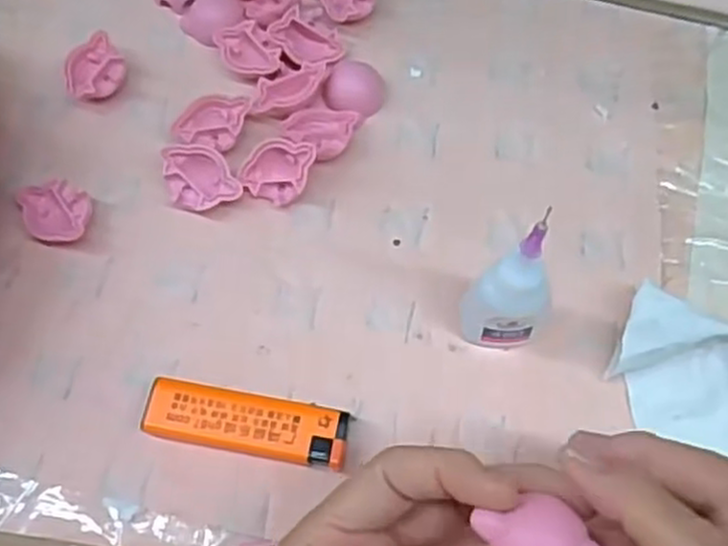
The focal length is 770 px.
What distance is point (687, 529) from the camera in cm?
20.1

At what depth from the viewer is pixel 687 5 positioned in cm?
38.1

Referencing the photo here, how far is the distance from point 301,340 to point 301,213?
0.201ft

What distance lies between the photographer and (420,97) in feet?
1.22

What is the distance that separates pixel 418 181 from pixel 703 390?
150mm

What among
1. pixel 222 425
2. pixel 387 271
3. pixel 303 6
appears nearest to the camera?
pixel 222 425

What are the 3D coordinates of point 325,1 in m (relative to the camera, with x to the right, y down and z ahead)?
(-0.019, -0.136, 0.384)

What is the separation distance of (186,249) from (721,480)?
0.23 metres

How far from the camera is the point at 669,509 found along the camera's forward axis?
0.677 ft

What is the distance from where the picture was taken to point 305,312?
1.090ft

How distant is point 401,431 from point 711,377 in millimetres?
126

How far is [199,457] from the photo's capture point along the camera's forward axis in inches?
12.14

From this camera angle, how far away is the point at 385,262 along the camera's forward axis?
13.37 inches

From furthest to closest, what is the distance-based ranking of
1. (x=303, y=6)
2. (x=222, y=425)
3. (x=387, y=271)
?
(x=303, y=6) > (x=387, y=271) > (x=222, y=425)

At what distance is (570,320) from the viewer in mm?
329

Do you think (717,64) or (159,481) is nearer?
(159,481)

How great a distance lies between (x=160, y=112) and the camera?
1.231 feet

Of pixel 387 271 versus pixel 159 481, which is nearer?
pixel 159 481

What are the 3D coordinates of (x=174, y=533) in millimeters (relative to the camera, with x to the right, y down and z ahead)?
(-73, 101, 297)

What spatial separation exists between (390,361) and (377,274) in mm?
40

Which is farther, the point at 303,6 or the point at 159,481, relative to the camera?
the point at 303,6

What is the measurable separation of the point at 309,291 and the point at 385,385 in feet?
0.18

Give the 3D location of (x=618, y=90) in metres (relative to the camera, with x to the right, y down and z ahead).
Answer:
(0.123, -0.088, 0.371)
